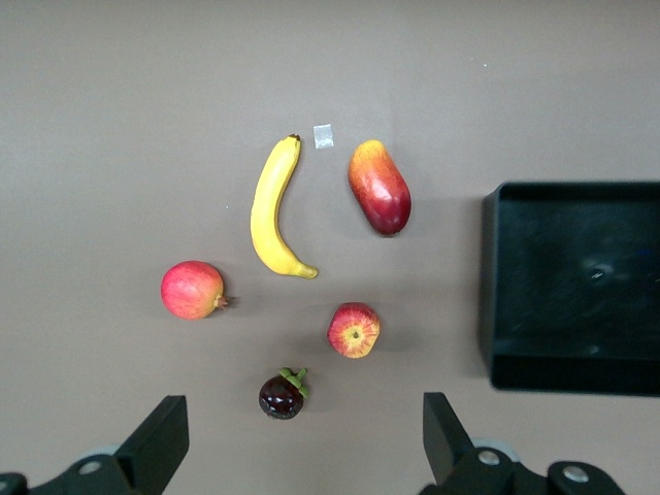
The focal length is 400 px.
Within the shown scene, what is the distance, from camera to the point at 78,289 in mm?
572

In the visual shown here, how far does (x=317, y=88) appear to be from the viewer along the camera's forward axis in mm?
525

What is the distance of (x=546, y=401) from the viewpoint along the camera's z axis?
0.566 metres

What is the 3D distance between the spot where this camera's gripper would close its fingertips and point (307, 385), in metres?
0.433

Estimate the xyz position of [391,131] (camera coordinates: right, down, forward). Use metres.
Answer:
(0.077, -0.159, 0.528)

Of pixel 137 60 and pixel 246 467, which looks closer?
pixel 137 60

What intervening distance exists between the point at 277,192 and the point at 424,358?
0.307m

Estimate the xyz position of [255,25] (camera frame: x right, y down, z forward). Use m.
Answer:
(-0.102, -0.296, 0.518)

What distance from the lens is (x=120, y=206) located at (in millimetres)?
555

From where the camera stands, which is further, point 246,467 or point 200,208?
point 246,467

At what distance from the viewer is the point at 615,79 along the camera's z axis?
509mm

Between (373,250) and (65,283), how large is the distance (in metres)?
0.445

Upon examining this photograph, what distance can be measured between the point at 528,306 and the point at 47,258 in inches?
26.68

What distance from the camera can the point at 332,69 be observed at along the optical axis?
521 mm

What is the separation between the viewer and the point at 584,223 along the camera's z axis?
521 mm

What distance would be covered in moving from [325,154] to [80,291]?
0.402 meters

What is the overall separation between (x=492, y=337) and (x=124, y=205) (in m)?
0.522

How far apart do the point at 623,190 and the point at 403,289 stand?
0.986ft

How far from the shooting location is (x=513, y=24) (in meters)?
0.505

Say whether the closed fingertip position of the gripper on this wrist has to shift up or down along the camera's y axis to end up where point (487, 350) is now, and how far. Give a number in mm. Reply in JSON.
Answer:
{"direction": "down", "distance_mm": 65}

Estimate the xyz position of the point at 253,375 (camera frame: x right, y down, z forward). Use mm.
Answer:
(-116, 180, 578)

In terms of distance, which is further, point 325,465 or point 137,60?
point 325,465

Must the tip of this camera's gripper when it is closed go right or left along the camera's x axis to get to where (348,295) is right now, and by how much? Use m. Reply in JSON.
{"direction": "right", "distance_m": 0.031}

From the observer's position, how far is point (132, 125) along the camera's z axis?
54.0 centimetres

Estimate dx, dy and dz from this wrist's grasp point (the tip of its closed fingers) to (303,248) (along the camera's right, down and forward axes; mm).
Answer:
(-30, -68, 388)
